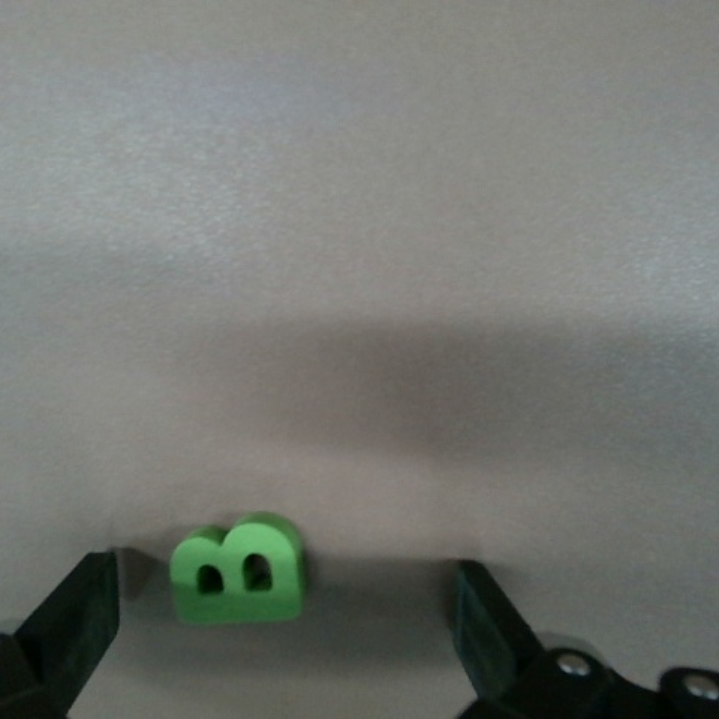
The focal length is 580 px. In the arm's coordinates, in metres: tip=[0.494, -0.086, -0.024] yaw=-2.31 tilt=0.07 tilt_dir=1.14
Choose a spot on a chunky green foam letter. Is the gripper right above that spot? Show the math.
Chunky green foam letter: pixel (238, 575)
Spot straight below the gripper: (288, 585)
Error right in the image ~ -0.008 m
Error up in the image ~ 0.015 m
Image right, in the arm's axes = (cos(yaw), sin(yaw)) = (cos(-2.31), sin(-2.31)) = (-0.674, -0.739)
Image up, in the arm's axes = (-sin(yaw), cos(yaw)) = (0.739, -0.674)
Move = error right * image right + error up * image up = -0.008 * (-0.674, -0.739) + 0.015 * (0.739, -0.674) = (0.016, -0.004) m
New position = tip + move = (0.494, -0.086) + (0.016, -0.004) = (0.510, -0.090) m
Length of the move = sqrt(0.016**2 + (-0.004)**2) = 0.016 m
Lined up (within 0.02 m)? 0.016 < 0.02, so yes
